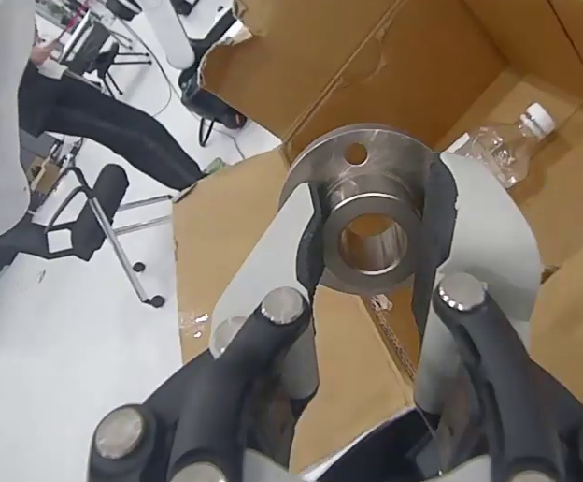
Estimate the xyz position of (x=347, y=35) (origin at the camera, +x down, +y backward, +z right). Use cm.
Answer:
(-19.1, -40.0, 4.7)

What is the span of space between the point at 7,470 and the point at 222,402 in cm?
367.6

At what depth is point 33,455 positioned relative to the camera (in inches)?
113.17

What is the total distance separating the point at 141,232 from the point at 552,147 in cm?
279.9

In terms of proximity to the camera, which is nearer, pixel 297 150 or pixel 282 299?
pixel 282 299

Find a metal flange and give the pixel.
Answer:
(366, 213)

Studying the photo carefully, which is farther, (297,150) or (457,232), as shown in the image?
(297,150)

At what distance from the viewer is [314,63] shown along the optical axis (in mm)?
413

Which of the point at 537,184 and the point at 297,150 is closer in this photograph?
the point at 537,184

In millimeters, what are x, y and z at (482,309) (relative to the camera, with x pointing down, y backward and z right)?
(13, -79, 34)

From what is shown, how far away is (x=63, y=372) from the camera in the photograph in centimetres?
302.3

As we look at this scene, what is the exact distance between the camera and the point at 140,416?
0.256ft

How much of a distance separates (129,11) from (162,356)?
1.600m

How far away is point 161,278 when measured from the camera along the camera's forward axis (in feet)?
8.259

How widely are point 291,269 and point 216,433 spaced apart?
3.9 centimetres

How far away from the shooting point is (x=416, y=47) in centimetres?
41.4

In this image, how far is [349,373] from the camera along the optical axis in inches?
10.24

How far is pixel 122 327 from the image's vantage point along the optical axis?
8.762 ft
